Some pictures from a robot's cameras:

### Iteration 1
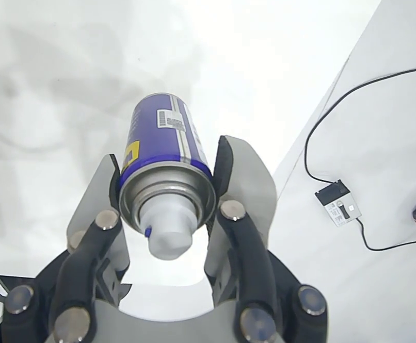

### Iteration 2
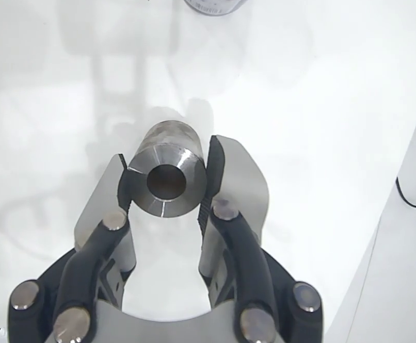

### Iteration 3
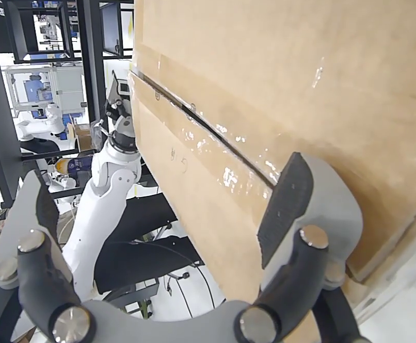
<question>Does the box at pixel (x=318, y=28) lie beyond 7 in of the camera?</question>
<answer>no</answer>
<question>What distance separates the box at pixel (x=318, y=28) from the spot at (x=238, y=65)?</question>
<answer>2.0 in</answer>
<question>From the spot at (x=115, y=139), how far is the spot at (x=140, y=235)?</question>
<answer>24.0 in</answer>
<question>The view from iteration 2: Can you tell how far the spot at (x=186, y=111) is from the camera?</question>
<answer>5.9 in</answer>
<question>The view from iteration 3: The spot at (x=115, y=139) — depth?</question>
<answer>18.4 in</answer>
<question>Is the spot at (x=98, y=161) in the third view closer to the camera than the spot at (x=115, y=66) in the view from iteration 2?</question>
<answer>no</answer>
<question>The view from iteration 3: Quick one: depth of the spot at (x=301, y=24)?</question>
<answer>3.9 in</answer>
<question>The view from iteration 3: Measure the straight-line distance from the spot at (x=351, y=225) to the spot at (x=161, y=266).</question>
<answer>37.7 in</answer>
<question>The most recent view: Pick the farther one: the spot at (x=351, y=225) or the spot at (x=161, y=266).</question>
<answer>the spot at (x=161, y=266)</answer>
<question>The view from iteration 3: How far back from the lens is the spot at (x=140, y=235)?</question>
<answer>38.7 in</answer>
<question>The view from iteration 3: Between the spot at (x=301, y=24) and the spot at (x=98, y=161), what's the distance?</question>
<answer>19.0 in</answer>
